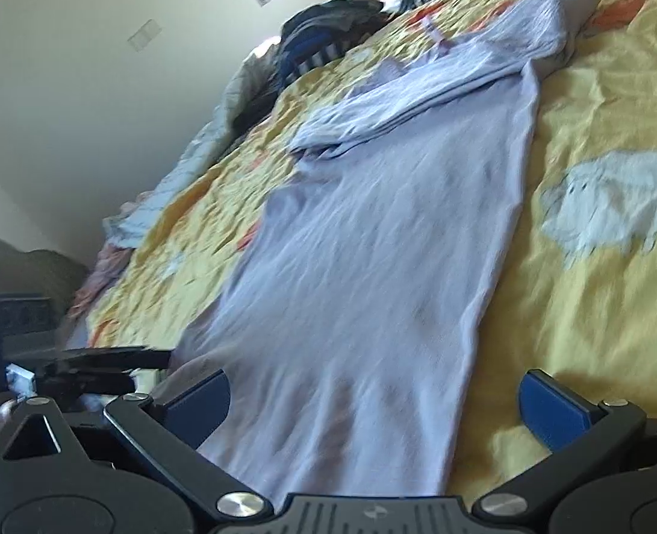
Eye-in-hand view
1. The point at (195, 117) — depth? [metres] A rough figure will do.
2.29 metres
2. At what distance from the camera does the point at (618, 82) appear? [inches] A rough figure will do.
8 inches
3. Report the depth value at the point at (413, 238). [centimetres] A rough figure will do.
24 centimetres
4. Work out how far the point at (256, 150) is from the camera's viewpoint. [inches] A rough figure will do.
31 inches
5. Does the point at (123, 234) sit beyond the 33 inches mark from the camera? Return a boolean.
True
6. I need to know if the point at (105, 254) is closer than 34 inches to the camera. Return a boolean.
False
